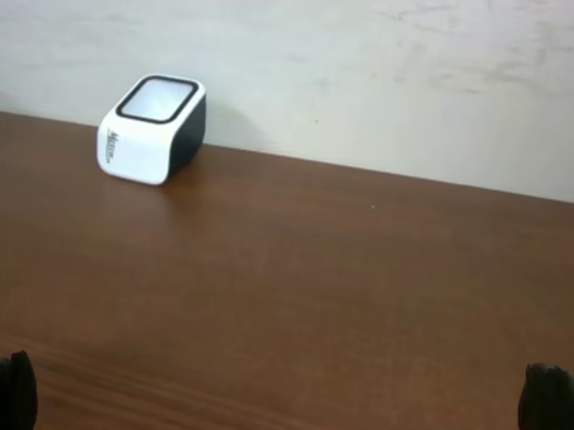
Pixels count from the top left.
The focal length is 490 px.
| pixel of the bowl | not in frame |
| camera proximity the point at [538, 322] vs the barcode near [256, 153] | no barcode visible |
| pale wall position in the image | [393, 44] |
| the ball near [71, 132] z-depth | can't see any ball |
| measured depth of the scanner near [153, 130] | 51.4 cm |
